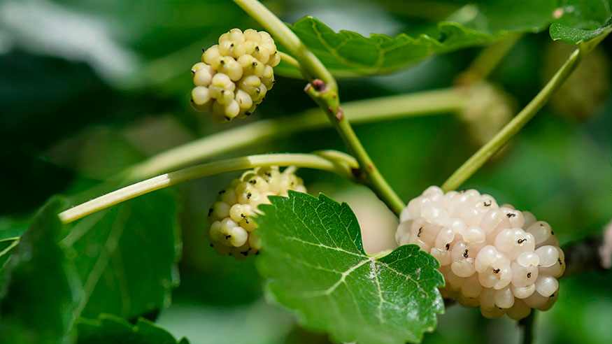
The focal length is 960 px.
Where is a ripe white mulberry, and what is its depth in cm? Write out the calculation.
Pixel: (485, 251)
Endpoints: (408, 205), (557, 293)
Apparent size = sqrt((557 - 408)^2 + (293 - 205)^2) = 173 px
True size: about 2.0 cm
Distance = focal length * true size / apparent size = 960 * 2.0 / 173 = 11.1 cm
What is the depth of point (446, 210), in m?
0.114
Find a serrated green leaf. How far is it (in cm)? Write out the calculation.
Pixel: (382, 45)
Endpoints: (282, 68), (502, 35)
Apparent size = sqrt((502 - 282)^2 + (68 - 35)^2) = 222 px
True size: about 3.0 cm
Distance = focal length * true size / apparent size = 960 * 3.0 / 222 = 13.0 cm
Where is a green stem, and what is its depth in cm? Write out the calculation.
Pixel: (294, 127)
Endpoints: (115, 177), (461, 91)
Apparent size = sqrt((461 - 115)^2 + (177 - 91)^2) = 357 px
True size: about 6.2 cm
Distance = focal length * true size / apparent size = 960 * 6.2 / 357 = 16.7 cm
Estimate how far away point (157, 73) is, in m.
0.181
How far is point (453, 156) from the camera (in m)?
0.200
